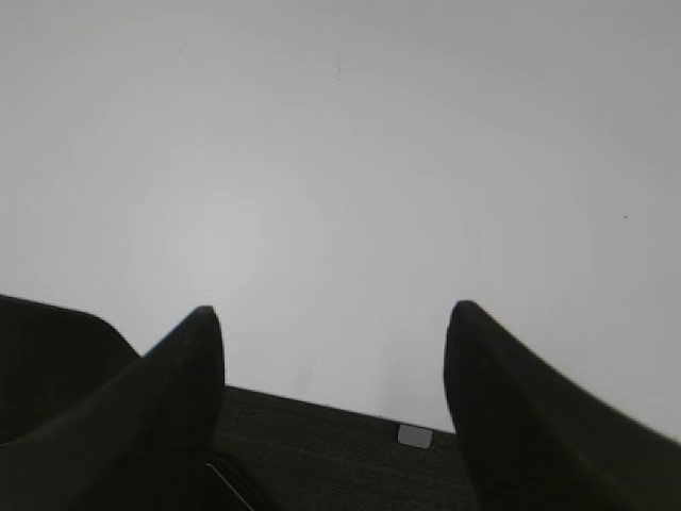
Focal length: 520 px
What's the z-distance of the point at <86, 311> from the camera (inches)?
12.3 inches or so.

I'm trying to figure out how much farther back the point at <278, 136> is than the point at <628, 441>. Any idea (inches)?
By about 11.5 inches.

Say which is nearer to the lens: the point at <431, 155> or the point at <535, 491>.
The point at <535, 491> is the nearer one.

Please report the distance between the lens and the point at <533, 317>. I need it in inches.
It's 12.8 inches away.

Could you work out the distance between the point at <535, 491> and the point at <278, 136> (inches)?
Roughly 12.4 inches in a straight line.

For the log: distance between the point at <628, 441> and the point at <431, 155> (inches)?
12.0 inches or so.

